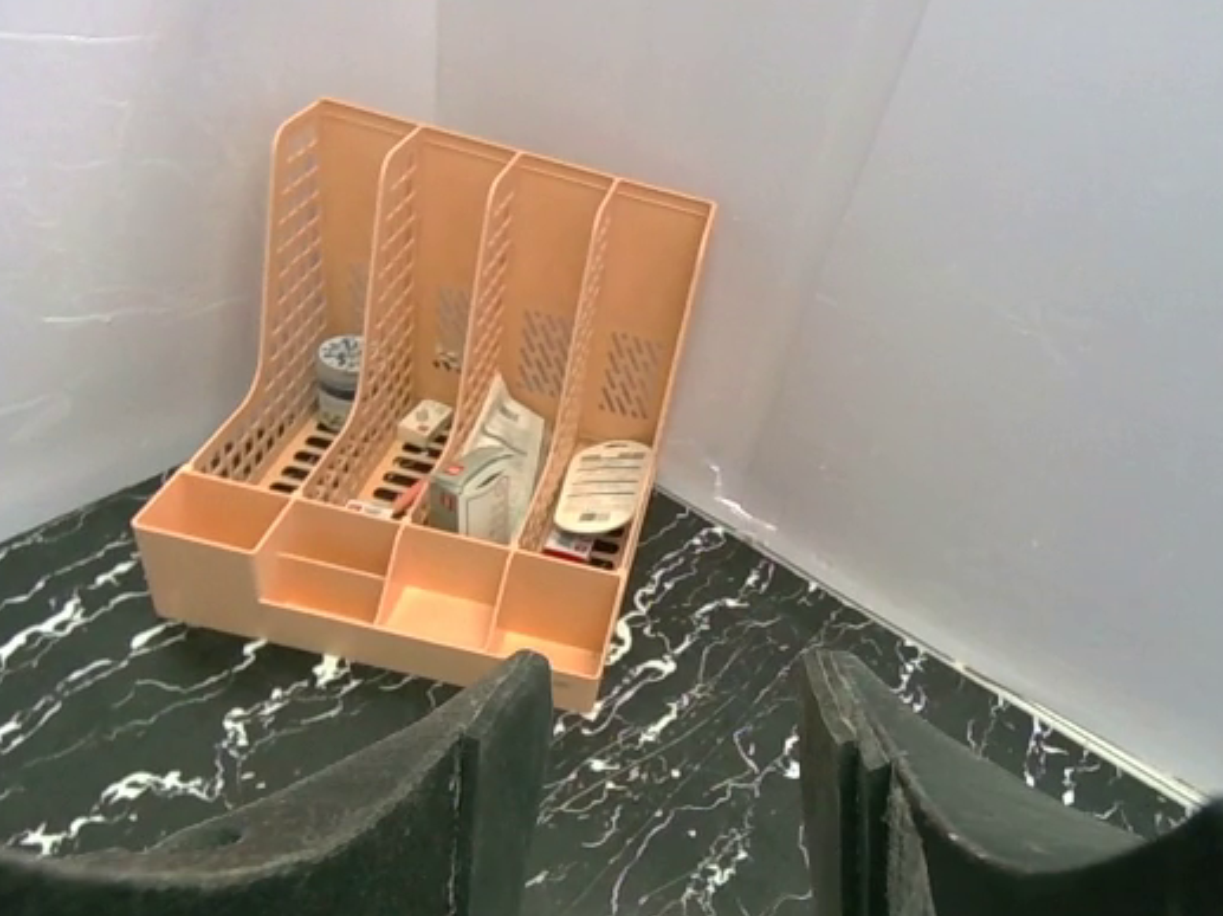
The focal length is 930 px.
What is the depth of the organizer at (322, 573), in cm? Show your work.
True size ≈ 41.5 cm
Edge pixels: (353, 658), (487, 143)
Apparent size = √((487 − 353)² + (658 − 143)²) = 532 px
Depth = focal length × true size / apparent size = 930 × 41.5 / 532 = 72.5 cm
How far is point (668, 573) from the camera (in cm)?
82.3
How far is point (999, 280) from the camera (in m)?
0.683
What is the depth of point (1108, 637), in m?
0.766
